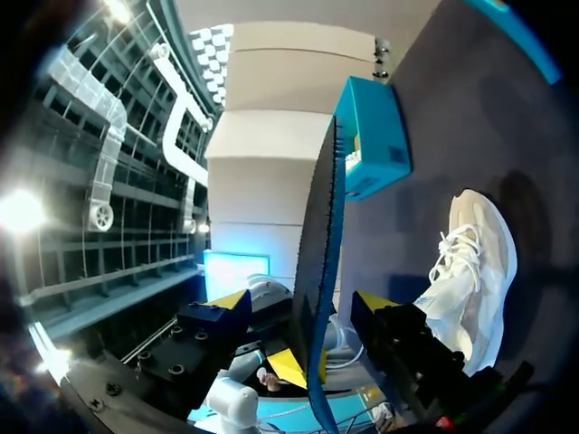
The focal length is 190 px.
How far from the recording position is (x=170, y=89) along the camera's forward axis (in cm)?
338.9

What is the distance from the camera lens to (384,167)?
1.321ft

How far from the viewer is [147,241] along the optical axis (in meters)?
4.360

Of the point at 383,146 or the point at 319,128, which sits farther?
the point at 319,128

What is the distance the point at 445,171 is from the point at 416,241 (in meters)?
0.175

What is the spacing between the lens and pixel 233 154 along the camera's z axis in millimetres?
1631

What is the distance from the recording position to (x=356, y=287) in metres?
0.727

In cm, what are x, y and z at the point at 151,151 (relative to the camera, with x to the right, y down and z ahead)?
(-425.4, -201.1, 386.0)

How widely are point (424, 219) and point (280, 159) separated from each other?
5.025ft

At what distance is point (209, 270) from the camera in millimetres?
1600

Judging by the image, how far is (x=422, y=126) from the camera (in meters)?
0.335

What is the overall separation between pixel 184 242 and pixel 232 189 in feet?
19.760

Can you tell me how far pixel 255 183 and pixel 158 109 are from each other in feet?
16.158

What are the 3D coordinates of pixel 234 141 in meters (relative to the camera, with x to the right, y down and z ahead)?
(-0.669, -0.806, 1.692)

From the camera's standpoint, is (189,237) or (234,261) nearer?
(234,261)

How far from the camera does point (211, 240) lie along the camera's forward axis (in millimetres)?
1949

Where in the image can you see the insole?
(323,262)

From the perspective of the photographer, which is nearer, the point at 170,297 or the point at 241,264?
the point at 241,264
